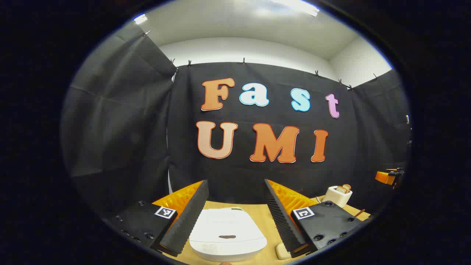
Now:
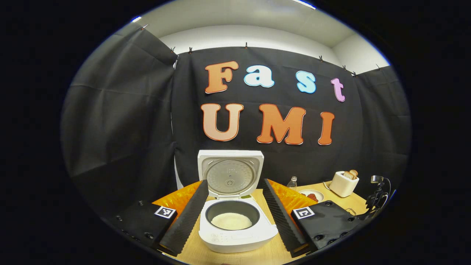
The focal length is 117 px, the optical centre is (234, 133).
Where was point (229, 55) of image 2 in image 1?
[226, 71]
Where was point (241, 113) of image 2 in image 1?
[235, 132]
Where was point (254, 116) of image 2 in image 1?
[248, 135]
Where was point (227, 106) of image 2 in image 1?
[222, 125]
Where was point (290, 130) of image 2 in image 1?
[283, 149]
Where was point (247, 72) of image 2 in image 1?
[243, 90]
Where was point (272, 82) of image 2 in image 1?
[267, 101]
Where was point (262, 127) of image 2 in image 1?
[255, 147]
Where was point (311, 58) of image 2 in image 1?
[307, 74]
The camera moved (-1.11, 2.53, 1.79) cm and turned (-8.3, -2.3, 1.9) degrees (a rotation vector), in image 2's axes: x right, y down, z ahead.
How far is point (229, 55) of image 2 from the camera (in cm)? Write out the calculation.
Match in image 1: (226, 71)
Lens distortion: too large to triangulate
Depth ≈ 82.8 cm
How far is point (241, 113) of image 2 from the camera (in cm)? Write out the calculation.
Match in image 1: (235, 132)
Lens distortion: small
Without the rotation = (235, 132) rotated by (8.3, 2.3, -1.9) degrees = (239, 115)
Disparity in x = 239 - 241 = -2 px, too small to triangulate
Depth ≈ 84.7 cm
